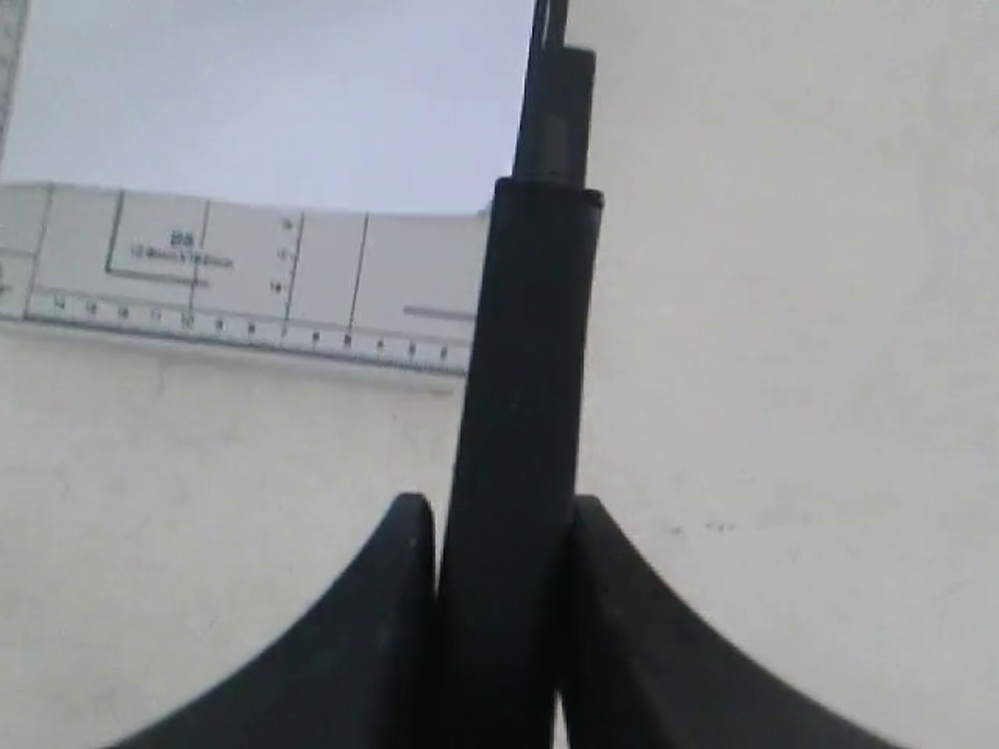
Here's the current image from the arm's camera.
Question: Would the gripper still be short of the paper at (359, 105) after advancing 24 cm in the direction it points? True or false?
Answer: False.

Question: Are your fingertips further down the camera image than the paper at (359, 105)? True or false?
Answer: True.

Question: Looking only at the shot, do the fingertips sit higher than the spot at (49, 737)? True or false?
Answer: True.

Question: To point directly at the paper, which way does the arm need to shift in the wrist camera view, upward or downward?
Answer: Go up to aim at the paper.

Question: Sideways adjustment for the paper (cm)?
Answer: Best guess: 4.1 cm to the left.

